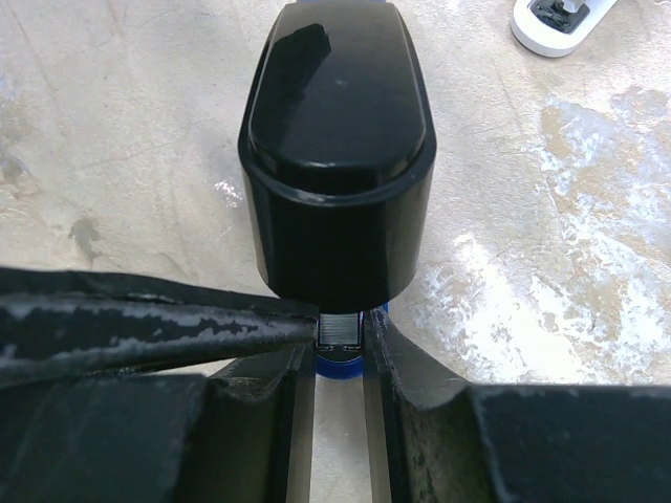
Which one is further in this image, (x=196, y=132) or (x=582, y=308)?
(x=196, y=132)

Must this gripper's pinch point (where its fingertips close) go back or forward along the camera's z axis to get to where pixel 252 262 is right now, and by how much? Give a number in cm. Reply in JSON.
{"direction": "forward", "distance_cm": 2.9}

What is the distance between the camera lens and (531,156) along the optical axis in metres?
0.162

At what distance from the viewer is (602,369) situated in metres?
0.152

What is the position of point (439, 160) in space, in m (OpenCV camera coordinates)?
(0.039, -0.039, 0.168)

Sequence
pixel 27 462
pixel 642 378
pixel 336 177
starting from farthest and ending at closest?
1. pixel 642 378
2. pixel 336 177
3. pixel 27 462

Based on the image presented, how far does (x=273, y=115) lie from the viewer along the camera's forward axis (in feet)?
0.261

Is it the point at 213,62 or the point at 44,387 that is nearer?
the point at 44,387

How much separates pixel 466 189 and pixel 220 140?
109 mm

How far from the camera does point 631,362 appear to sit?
15.0 centimetres

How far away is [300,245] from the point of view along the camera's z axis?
8.5cm

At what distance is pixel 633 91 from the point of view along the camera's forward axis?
0.514 ft

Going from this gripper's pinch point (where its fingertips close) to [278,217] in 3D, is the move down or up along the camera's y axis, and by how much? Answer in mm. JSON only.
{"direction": "up", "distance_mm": 26}

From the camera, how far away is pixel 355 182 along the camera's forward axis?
0.250 ft

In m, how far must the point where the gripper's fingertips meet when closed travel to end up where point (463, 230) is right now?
0.059

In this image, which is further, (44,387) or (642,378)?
(642,378)

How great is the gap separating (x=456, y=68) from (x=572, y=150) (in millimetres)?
57

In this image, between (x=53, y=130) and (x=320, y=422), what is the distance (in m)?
0.190

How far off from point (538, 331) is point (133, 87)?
21.0cm

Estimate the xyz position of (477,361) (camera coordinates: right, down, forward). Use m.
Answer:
(0.052, 0.040, 0.160)

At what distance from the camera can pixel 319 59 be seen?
89 mm

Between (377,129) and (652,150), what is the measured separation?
13.5 cm

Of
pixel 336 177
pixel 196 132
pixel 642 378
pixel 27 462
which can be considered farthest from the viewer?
pixel 196 132

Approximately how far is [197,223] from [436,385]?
0.471 feet

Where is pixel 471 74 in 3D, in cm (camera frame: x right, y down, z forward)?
(5.2, -7.5, 16.8)

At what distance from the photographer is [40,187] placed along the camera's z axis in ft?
0.658

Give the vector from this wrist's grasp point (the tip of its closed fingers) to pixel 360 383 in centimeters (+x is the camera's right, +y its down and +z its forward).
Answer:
(0.8, 3.3, 1.8)
